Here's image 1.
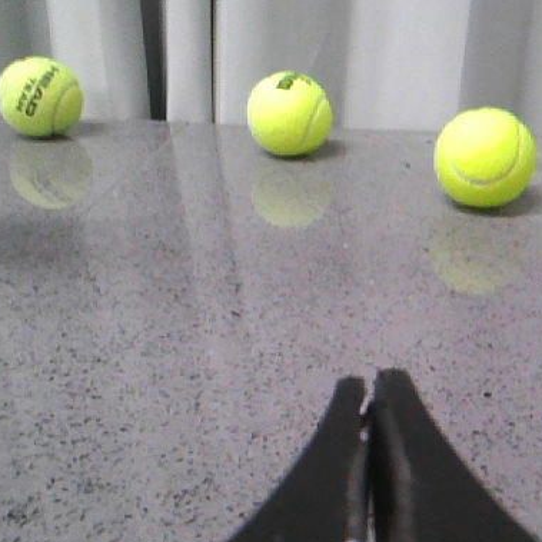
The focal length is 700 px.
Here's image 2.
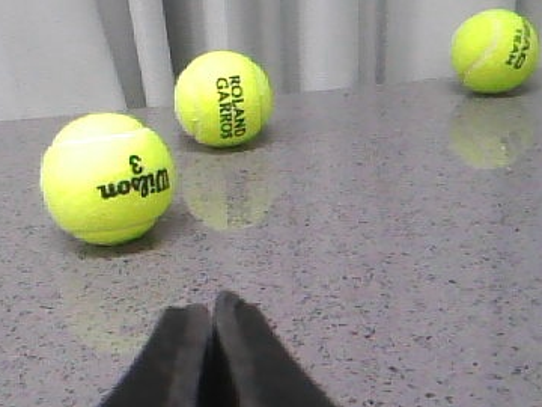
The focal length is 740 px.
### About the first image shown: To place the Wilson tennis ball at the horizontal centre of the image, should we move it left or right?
left

